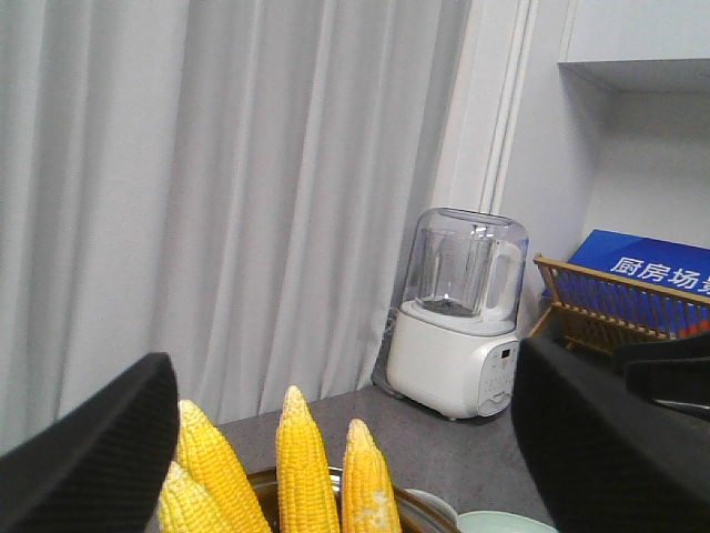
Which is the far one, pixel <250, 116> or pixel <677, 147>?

pixel <677, 147>

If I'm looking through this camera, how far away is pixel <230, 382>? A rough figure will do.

0.86 m

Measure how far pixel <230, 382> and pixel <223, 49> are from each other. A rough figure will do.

0.49 m

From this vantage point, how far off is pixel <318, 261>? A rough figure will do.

0.92 m

